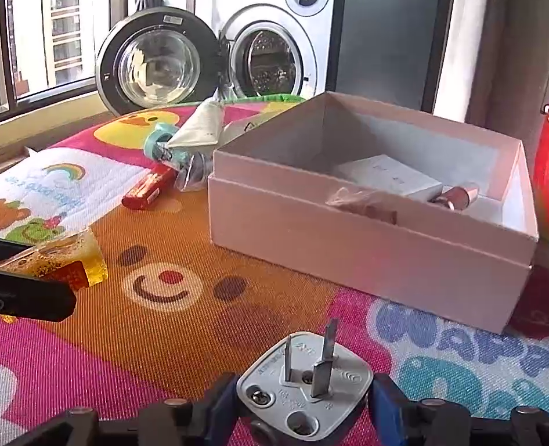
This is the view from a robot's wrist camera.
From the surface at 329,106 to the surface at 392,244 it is 8.7 inches.
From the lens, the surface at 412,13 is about 43.2 inches away.
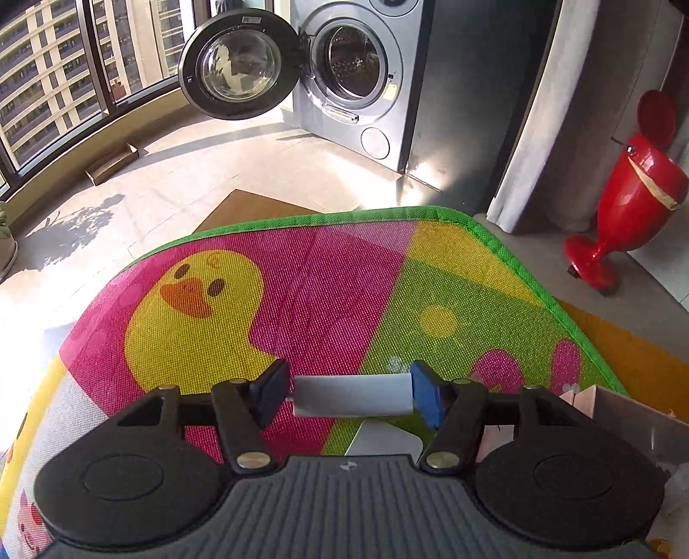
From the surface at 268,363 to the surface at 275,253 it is 3.3 inches.
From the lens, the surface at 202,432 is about 5.9 inches away.
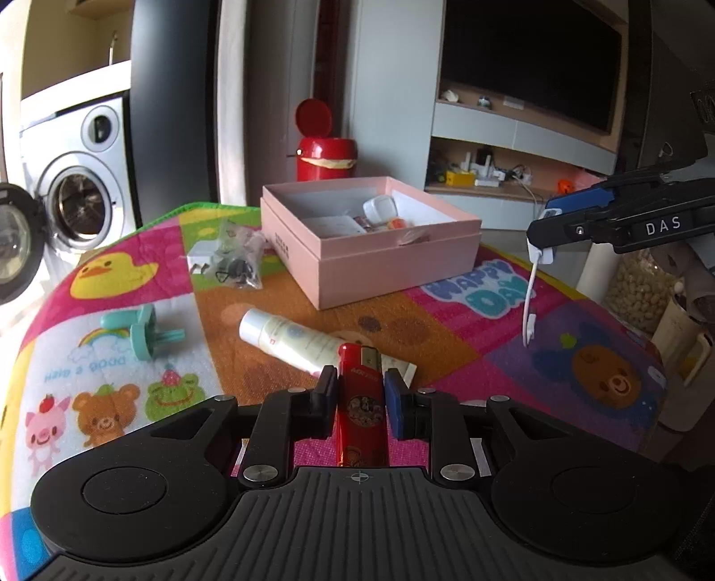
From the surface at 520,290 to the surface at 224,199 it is 45.1 inches.
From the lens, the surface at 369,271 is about 12.0 inches away.
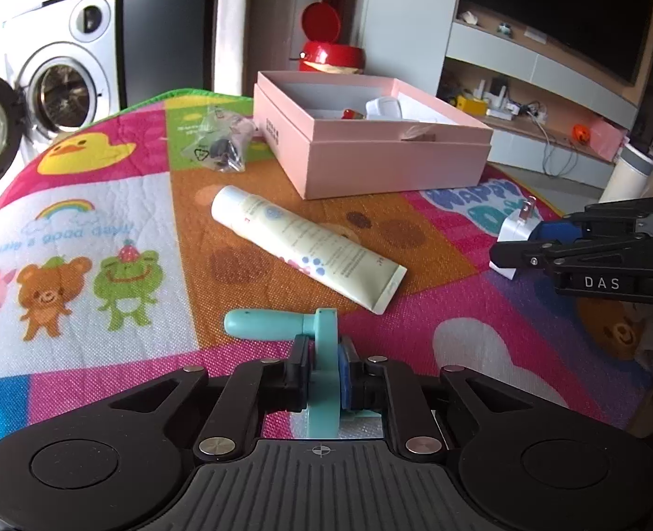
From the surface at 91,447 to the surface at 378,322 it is 6.3 inches.
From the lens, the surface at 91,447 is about 2.0 inches away.
